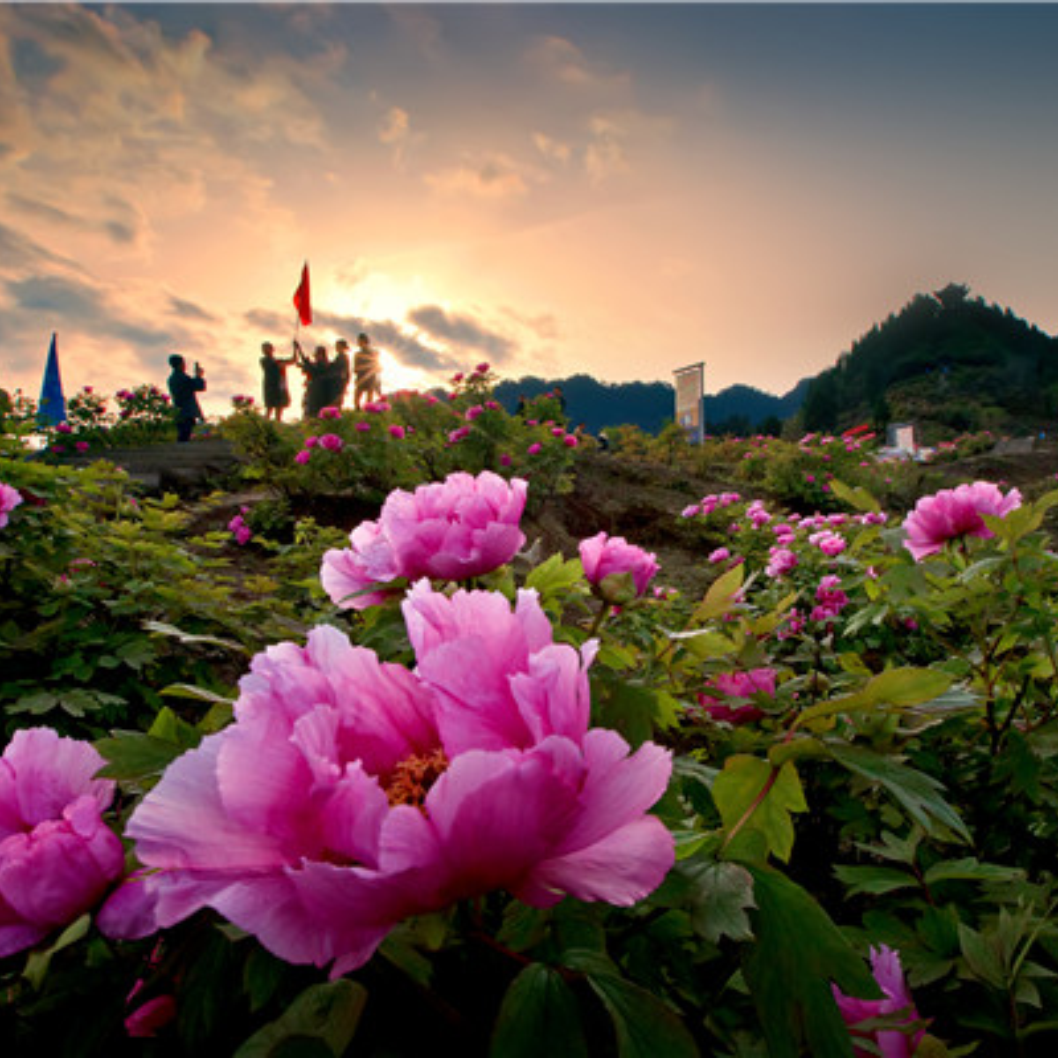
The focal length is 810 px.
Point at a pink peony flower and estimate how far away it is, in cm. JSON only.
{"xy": [400, 789], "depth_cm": 29.9}
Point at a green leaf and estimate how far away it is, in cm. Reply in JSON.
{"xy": [905, 789], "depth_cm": 32.4}
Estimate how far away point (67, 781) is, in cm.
31.2
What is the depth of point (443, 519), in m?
0.357
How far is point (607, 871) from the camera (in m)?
0.291
